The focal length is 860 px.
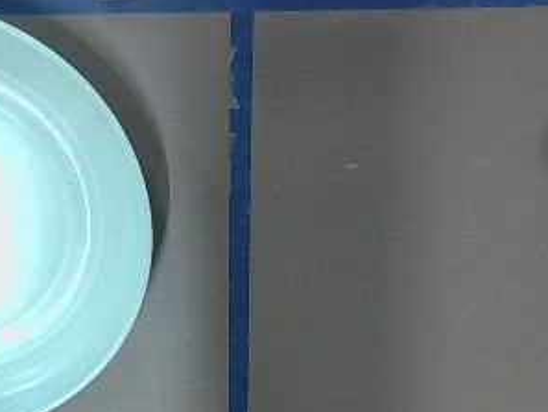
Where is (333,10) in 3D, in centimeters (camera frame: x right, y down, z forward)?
(2.4, -8.3, 37.2)

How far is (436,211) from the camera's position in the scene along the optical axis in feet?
1.323

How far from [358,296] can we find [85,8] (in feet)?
0.593

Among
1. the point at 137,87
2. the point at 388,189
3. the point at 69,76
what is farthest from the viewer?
the point at 388,189

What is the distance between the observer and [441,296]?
1.365 feet

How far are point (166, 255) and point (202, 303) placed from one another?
29 millimetres

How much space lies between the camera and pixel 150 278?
399 millimetres

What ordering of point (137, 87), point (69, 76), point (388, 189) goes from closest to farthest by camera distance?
point (69, 76)
point (137, 87)
point (388, 189)

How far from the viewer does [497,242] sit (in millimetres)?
410

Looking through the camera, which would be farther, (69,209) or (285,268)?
(285,268)

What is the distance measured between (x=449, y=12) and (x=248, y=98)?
0.092 m

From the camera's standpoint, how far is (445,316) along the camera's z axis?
419 millimetres

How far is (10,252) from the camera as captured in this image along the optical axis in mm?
382

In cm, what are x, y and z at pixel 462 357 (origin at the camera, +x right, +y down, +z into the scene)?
(9.1, 7.4, 42.7)

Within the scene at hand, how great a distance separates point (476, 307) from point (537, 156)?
0.076m

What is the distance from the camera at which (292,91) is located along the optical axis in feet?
1.247

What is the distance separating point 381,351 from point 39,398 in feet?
0.539

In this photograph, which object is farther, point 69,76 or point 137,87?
point 137,87

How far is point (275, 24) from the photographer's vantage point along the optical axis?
14.62 inches

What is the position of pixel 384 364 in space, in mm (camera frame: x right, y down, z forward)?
(54, 77, 424)

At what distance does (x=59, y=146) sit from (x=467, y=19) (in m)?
0.182

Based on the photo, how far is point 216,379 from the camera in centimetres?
41.8

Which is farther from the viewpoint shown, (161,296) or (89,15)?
(161,296)
